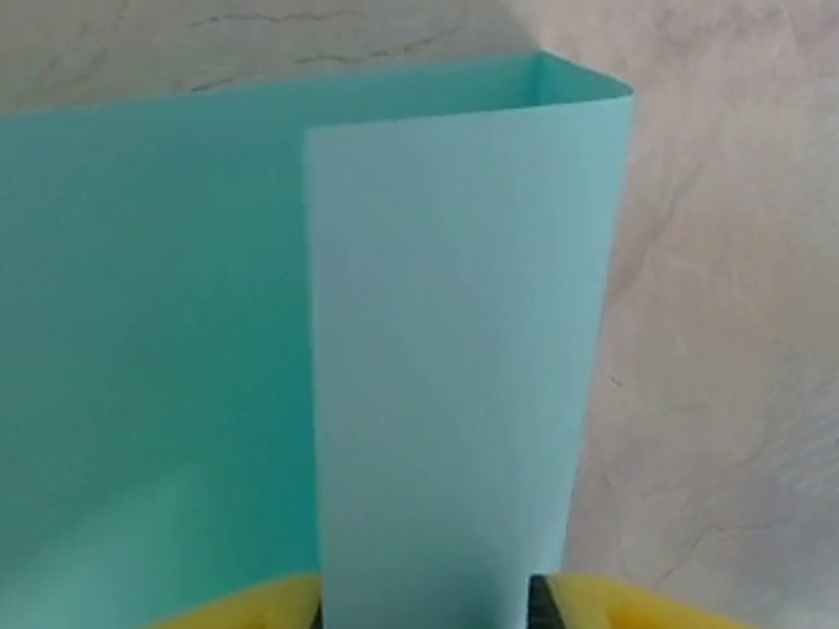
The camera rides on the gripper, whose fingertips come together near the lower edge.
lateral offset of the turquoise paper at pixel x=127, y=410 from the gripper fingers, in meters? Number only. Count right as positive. -0.032
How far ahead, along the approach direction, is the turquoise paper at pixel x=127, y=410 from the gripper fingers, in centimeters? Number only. 1.8
